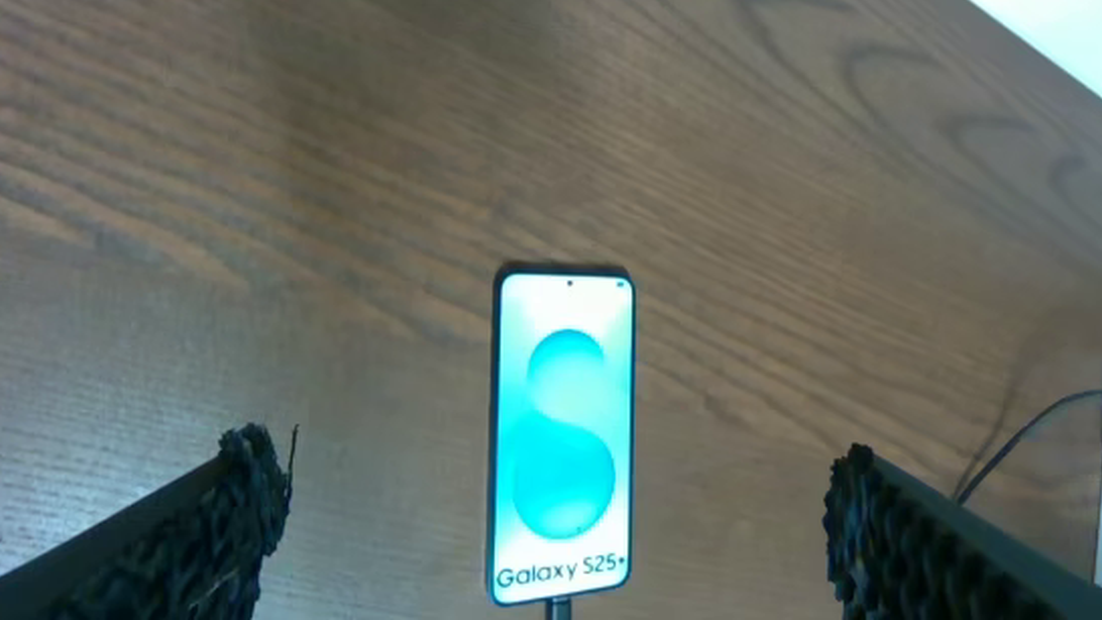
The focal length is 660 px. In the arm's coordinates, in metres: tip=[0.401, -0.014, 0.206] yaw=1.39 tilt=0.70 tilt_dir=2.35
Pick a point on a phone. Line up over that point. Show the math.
Phone: at (562, 410)
Going straight down, the gripper lands at: (338, 376)
Gap right in the picture ~ 0.104 m
Gap up in the picture ~ -0.019 m
Picture right, in the arm's axes = (cos(yaw), sin(yaw)) = (cos(1.39), sin(1.39)) = (0.180, 0.984)
Picture up, in the arm's axes = (-sin(yaw), cos(yaw)) = (-0.984, 0.180)
Move = gap right * picture right + gap up * picture up = 0.104 * (0.180, 0.984) + (-0.019) * (-0.984, 0.180) = (0.037, 0.099) m
Target = tip + move = (0.401, -0.014) + (0.037, 0.099) = (0.438, 0.085) m
Distance to move = sqrt(0.037**2 + 0.099**2) = 0.106 m
Lined up already (within 0.02 m)? 0.106 >= 0.02, so no
